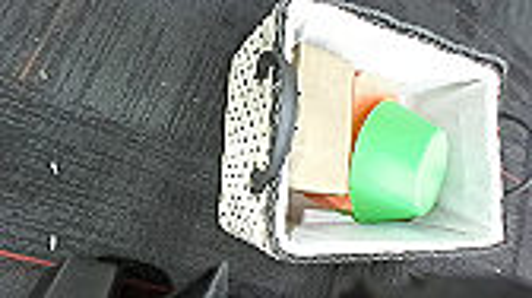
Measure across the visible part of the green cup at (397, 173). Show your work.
Actual size ≈ 16.4 cm
Endpoints: (397, 106), (397, 217)
Size in pixels = 217 - 106 = 111 px
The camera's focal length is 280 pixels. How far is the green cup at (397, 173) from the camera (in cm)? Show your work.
Distance from the camera = focal length · actual size / size in pixels = 280 · 16.4 / 111 = 41.4 cm
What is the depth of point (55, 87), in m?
0.360
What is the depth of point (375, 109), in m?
0.427
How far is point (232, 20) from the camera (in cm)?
46.5
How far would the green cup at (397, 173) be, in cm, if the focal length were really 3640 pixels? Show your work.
Distance from the camera = focal length · actual size / size in pixels = 3640 · 16.4 / 111 = 537.8 cm
